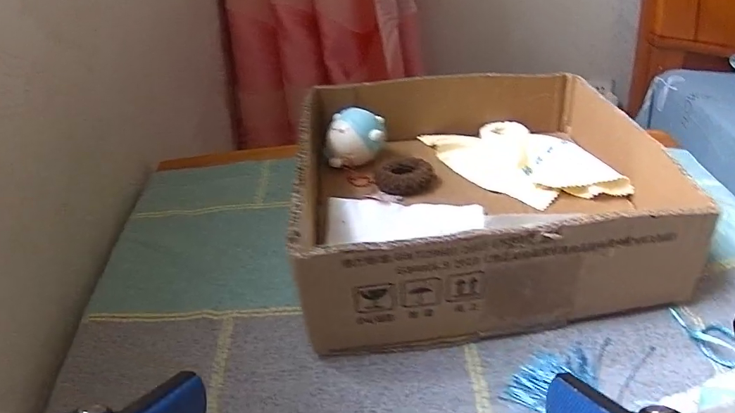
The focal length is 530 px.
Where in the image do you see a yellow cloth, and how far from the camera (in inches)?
(530, 174), 16.1 inches
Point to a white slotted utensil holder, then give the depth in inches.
Can't see any white slotted utensil holder
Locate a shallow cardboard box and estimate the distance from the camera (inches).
(495, 287), 11.0 inches
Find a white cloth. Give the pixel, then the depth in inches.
(403, 220), 14.1 inches
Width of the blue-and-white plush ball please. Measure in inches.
2.0 inches
